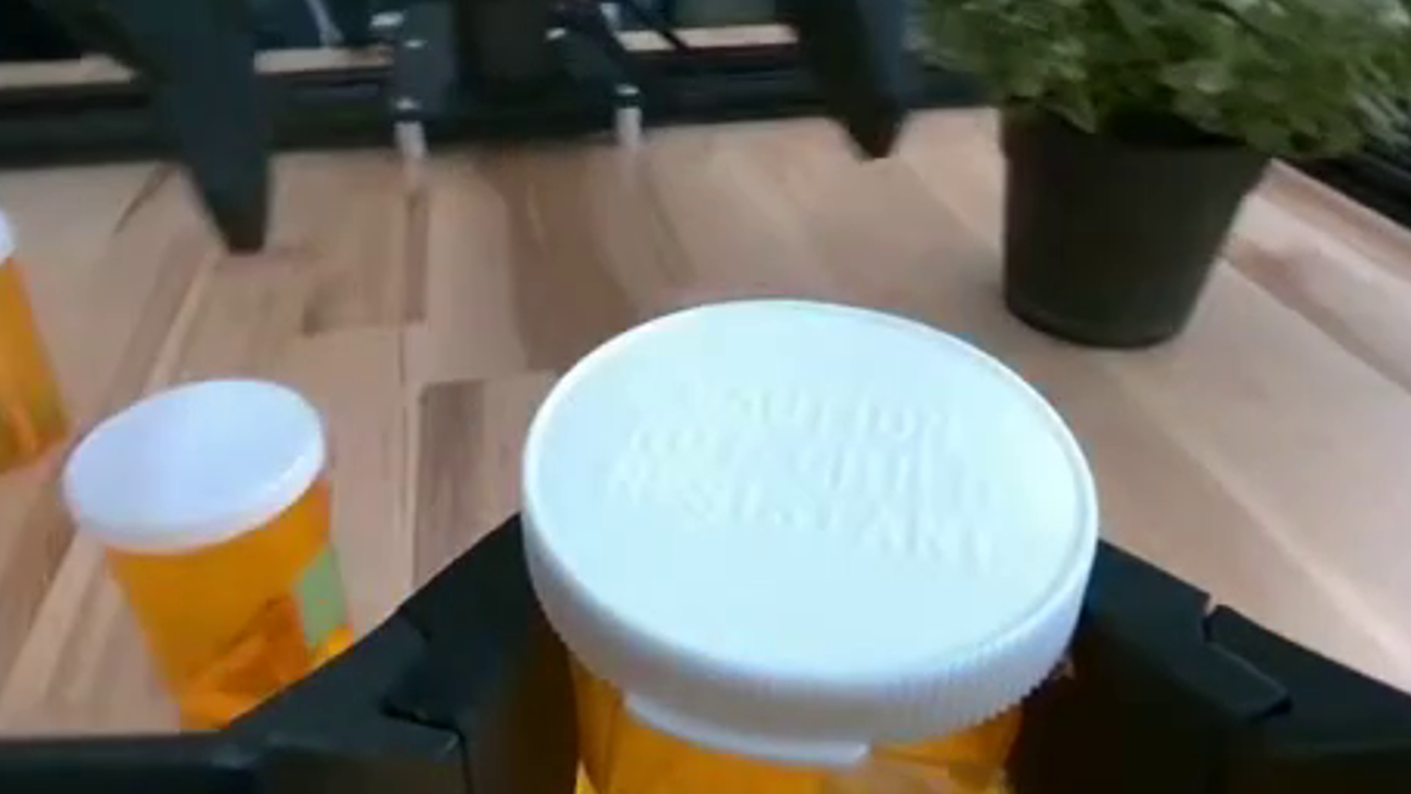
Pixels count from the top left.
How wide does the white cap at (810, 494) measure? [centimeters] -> approximately 4.0 cm
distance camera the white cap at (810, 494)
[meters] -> approximately 0.074 m
